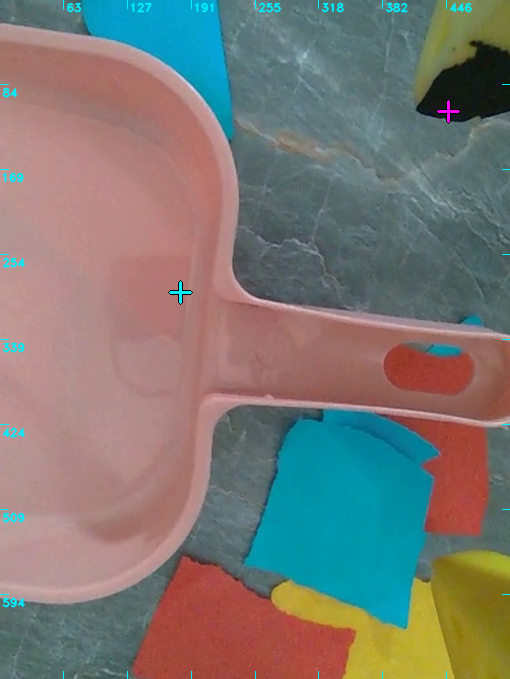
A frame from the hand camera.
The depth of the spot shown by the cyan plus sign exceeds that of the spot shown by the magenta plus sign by 7 centimetres.
